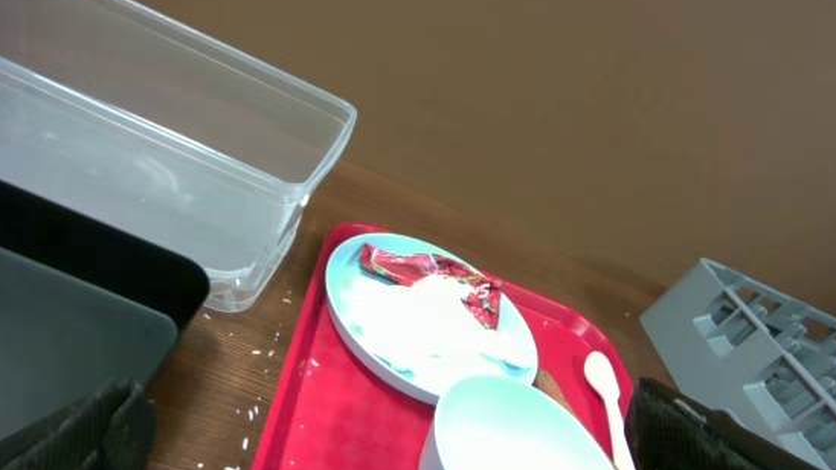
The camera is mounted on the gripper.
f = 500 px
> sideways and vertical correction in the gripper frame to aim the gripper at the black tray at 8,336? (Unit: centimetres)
19.4 to the left and 8.7 down
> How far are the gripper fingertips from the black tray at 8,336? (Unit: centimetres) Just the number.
24.9
